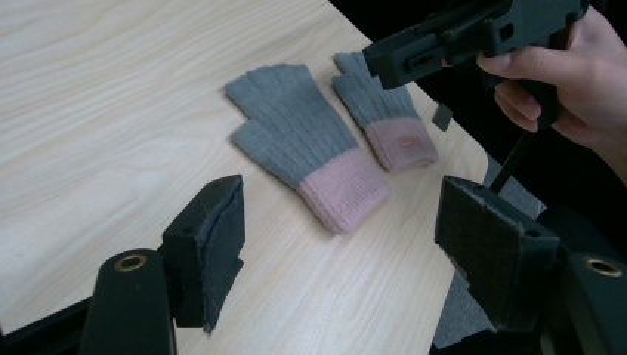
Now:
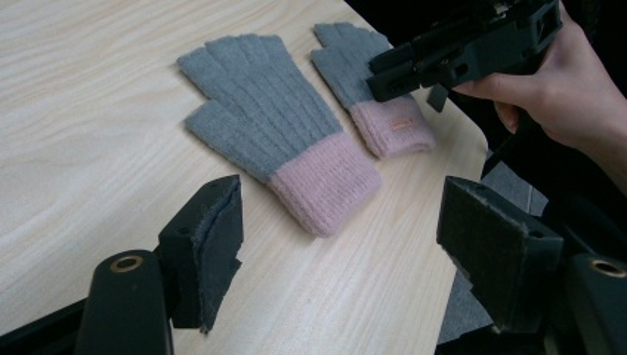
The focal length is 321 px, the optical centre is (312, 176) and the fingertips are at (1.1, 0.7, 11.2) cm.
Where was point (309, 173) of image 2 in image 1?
[330, 181]
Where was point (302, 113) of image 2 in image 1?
[325, 130]
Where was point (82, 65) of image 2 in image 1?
[153, 90]
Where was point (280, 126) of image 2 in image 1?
[307, 141]
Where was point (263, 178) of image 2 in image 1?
[294, 184]
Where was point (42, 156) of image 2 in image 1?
[127, 161]
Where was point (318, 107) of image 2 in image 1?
[338, 126]
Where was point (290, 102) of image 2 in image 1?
[315, 122]
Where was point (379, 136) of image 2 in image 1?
[389, 152]
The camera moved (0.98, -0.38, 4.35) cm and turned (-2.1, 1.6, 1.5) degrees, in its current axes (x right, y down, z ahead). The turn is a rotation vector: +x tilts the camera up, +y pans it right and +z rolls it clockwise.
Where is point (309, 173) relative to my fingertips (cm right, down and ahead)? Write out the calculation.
Match in image 1: (330, 181)
Lens distortion: small, but there's too little parallax to triangulate reliably
Depth ≈ 20.8 cm
Right of the camera = (x − centre x) × depth / focal length = (309 − 312) × 20.8 / 321 = -0.2 cm
Down from the camera = (y − centre y) × depth / focal length = (173 − 176) × 20.8 / 321 = -0.2 cm
From the fingertips = (right, down, depth) − fingertips = (-0.2, -0.2, 20.8) − (1.1, 0.7, 11.2) = (-1.3, -0.9, 9.6) cm
Would closing now pinch that exact spot? no
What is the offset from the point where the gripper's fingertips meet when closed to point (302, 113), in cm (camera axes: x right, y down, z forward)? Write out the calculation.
Match in image 1: (325, 130)
Lens distortion: small
Corrected for the turn = (325, 130) rotated by (2.1, -1.6, -1.5) degrees = (315, 118)
Disparity in x = 315 − 302 = 13 px
Pixels from centre = 315 − 312 = 3 px
Depth = (focal length × move right − pixels from centre × move ahead) / disparity = (321 × 0.98 − 3 × 4.35) / 13 = (314.58 − 13.05) / 13 = 301.53 / 13 = 23.2 cm
Right of the camera = (x − centre x) × depth / focal length = (302 − 312) × 23.2 / 321 = -0.7 cm
Down from the camera = (y − centre y) × depth / focal length = (113 − 176) × 23.2 / 321 = -4.6 cm
From the fingertips = (right, down, depth) − fingertips = (-0.7, -4.6, 23.2) − (1.1, 0.7, 11.2) = (-1.8, -5.3, 12.0) cm
Would closing now pinch that exact spot? no
